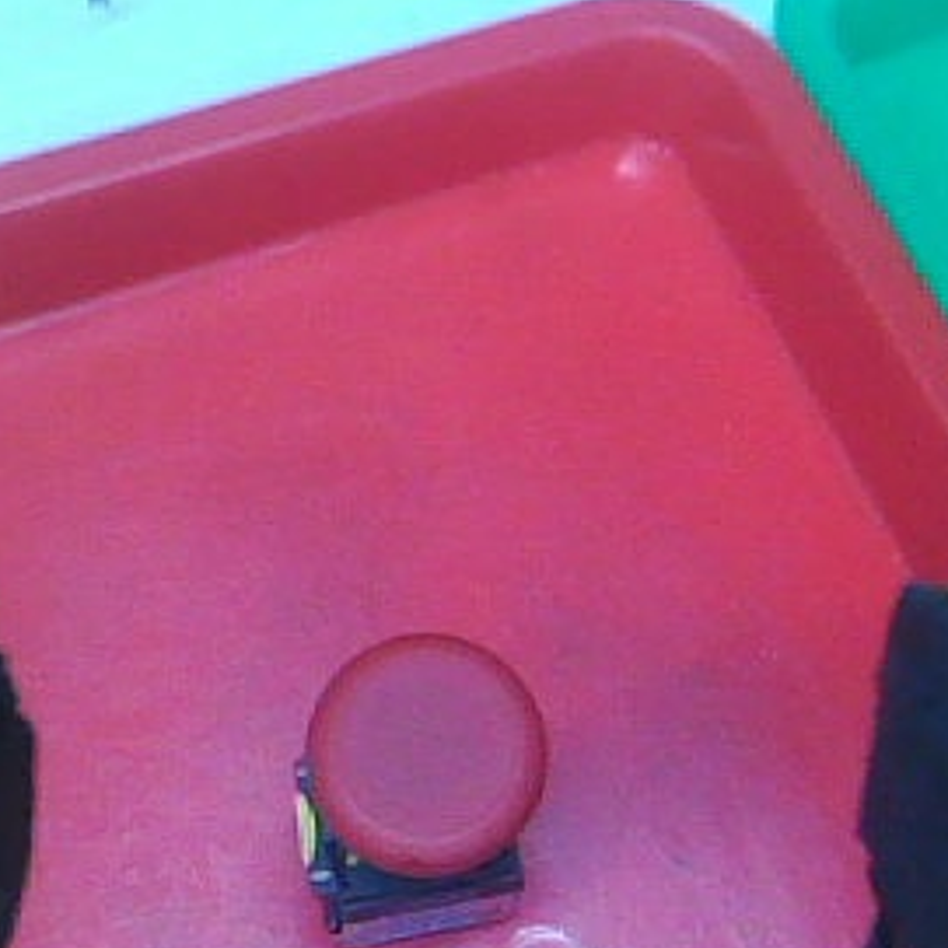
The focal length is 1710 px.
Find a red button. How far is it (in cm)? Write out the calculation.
Pixel: (425, 743)
Endpoints: (426, 638), (426, 876)
Apparent span = 876 - 638 = 238 px
True span ≈ 3.6 cm
Depth = focal length · true span / apparent span = 1710 · 3.6 / 238 = 25.9 cm
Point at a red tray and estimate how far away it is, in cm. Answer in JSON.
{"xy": [526, 341], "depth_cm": 39.4}
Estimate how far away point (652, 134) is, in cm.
41.9
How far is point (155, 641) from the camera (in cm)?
35.2
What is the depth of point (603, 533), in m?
0.37
